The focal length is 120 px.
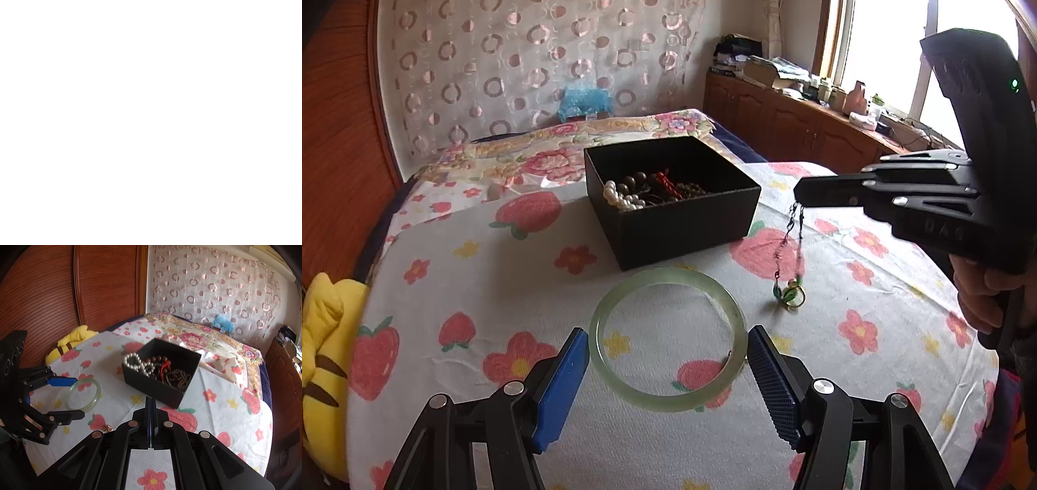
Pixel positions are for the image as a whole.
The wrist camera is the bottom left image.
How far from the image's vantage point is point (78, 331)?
529mm

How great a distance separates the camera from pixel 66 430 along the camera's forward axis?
0.161 metres

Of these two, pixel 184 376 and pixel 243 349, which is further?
pixel 243 349

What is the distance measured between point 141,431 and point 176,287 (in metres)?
2.162

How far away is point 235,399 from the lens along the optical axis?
0.728 feet

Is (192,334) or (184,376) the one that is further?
(192,334)

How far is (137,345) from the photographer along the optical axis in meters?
0.364

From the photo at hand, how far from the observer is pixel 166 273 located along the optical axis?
4.774 feet

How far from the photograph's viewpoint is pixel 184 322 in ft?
4.026

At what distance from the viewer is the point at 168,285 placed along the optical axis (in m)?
1.617

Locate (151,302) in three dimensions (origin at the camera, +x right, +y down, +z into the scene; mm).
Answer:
(14, -1383, 2006)

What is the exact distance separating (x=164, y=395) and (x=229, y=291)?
1976 millimetres

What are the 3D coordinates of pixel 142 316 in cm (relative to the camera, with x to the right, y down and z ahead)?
(-9.2, -61.2, 118.8)

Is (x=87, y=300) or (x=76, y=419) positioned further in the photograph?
(x=87, y=300)

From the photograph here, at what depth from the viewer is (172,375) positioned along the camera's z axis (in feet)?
0.874

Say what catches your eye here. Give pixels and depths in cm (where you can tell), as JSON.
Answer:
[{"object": "red cord", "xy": [162, 371]}, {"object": "floral cover", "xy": [216, 343], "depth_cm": 96.4}]

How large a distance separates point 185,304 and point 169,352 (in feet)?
6.216

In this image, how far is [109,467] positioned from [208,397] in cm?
24.1
